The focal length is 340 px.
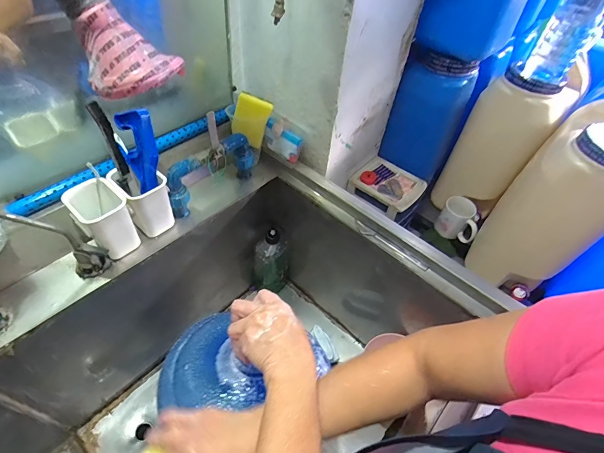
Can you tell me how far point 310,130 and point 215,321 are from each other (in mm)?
436

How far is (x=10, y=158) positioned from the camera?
0.550m

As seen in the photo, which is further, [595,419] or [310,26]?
[310,26]

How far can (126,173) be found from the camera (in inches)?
23.54

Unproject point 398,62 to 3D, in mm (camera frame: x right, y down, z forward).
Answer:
(214, -363, 755)

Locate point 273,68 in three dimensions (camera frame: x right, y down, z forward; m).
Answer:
(-0.058, -0.327, 0.706)

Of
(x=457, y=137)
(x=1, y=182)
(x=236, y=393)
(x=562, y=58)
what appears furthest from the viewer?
(x=457, y=137)

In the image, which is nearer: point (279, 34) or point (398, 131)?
point (279, 34)

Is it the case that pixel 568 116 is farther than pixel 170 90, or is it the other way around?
pixel 568 116

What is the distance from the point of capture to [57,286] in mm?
565

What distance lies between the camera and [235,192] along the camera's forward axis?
762 mm

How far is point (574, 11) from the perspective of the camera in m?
0.688

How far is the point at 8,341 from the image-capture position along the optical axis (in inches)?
20.02

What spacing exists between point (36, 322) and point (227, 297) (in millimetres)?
479

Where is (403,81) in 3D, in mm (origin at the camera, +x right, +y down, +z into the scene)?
(251, -361, 847)

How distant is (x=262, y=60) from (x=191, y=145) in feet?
0.763

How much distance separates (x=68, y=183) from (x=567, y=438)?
708 mm

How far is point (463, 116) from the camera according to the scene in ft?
3.067

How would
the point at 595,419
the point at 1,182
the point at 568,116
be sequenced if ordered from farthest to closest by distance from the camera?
the point at 568,116 > the point at 1,182 > the point at 595,419

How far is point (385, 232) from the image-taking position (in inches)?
26.72

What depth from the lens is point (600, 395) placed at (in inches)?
8.00

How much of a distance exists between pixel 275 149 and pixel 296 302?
1.612 ft

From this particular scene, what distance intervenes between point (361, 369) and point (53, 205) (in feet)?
1.888
